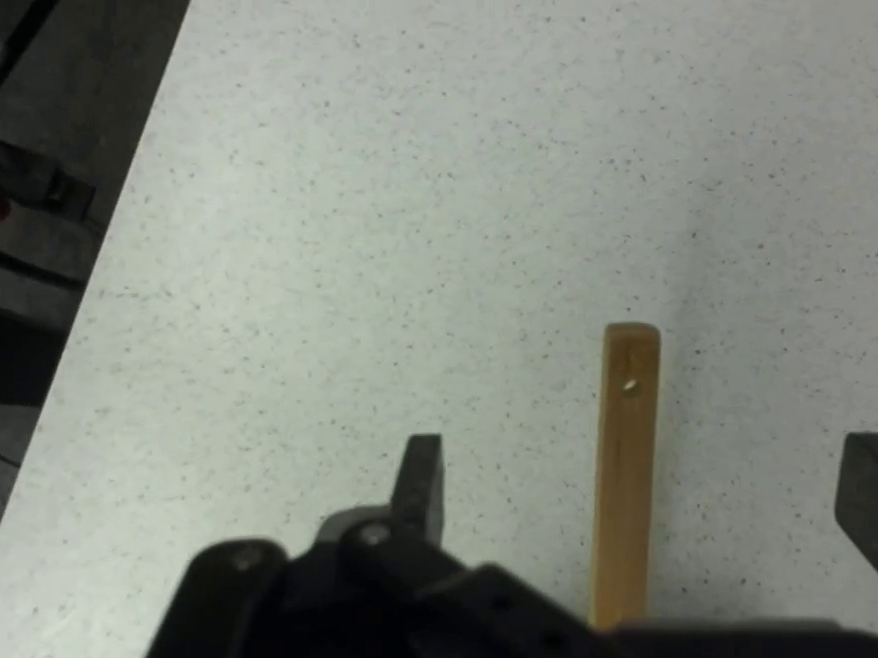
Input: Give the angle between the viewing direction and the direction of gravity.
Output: 10 deg.
